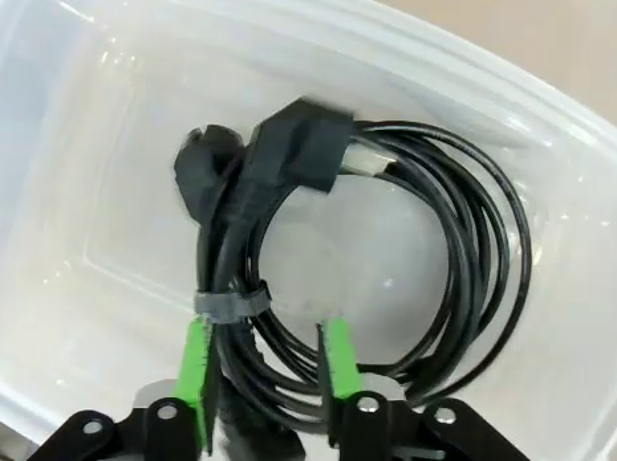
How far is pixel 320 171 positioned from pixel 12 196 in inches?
6.70

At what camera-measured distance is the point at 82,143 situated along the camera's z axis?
257 millimetres

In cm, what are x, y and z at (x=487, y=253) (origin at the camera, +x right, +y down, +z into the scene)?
(9.6, 1.2, 24.6)

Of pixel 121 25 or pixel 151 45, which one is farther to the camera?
pixel 151 45

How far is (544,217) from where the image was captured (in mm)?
266

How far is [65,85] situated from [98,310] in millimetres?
135

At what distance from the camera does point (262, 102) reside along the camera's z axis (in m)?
0.256

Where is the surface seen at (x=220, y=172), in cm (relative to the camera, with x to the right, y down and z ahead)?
(-3.7, -2.5, 20.2)

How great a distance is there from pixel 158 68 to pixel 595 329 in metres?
0.322

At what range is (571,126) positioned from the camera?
0.505 ft

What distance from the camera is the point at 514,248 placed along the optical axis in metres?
0.261

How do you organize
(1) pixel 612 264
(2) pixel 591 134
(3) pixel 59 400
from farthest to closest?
(1) pixel 612 264
(3) pixel 59 400
(2) pixel 591 134

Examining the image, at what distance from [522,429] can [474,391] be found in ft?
0.188

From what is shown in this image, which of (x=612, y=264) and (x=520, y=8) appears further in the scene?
(x=612, y=264)

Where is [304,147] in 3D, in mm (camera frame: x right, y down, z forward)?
(-1, -32, 185)

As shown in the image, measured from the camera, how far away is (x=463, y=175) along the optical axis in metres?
0.239

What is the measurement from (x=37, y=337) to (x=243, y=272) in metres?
0.123

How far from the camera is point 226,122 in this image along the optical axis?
25.8 centimetres

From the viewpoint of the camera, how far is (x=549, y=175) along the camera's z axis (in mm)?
263

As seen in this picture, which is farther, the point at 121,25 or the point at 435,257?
the point at 435,257

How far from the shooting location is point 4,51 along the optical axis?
17.1 centimetres

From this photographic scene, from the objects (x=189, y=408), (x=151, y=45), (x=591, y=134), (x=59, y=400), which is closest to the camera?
(x=189, y=408)

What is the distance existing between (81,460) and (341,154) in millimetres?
141
